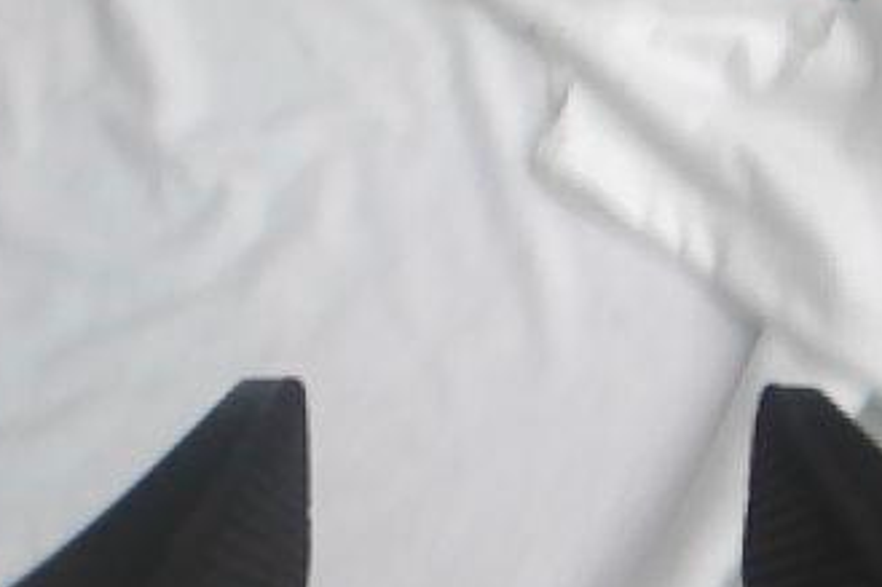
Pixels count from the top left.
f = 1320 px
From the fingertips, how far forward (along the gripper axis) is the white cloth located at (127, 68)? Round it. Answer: Roughly 13 in.
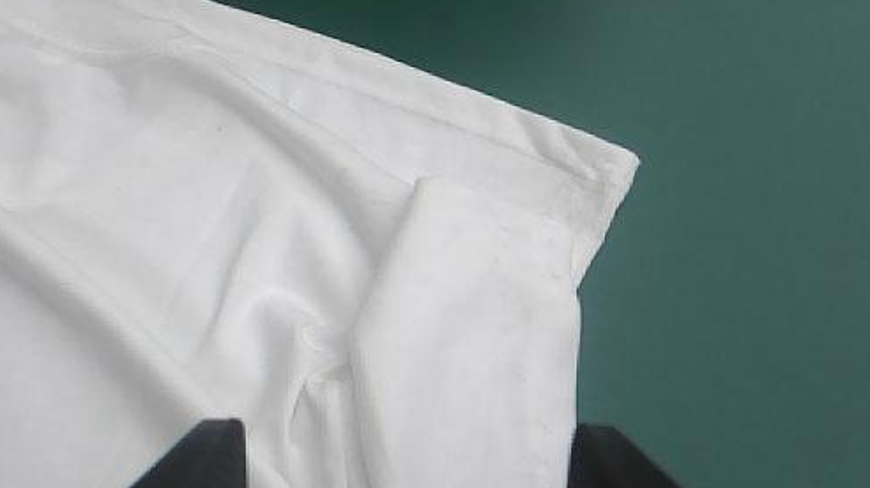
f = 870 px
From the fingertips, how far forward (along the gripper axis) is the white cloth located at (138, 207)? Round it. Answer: Roughly 11 in.
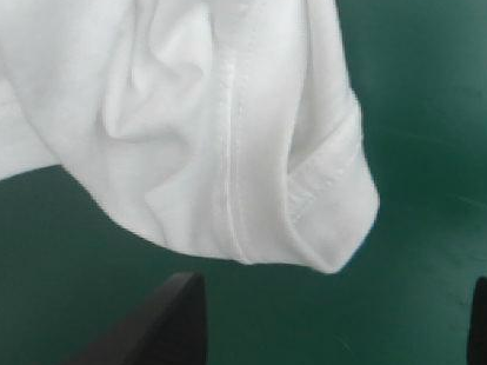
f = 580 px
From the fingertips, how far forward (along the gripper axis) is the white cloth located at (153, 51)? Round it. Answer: Roughly 1 in.
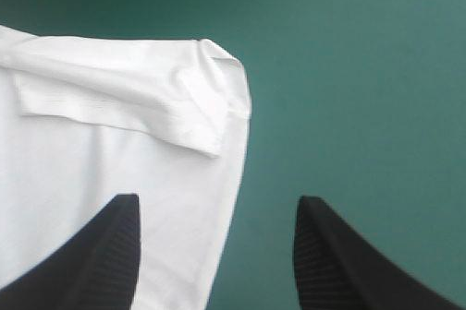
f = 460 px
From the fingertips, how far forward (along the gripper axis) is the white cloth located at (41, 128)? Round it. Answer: Roughly 10 in.
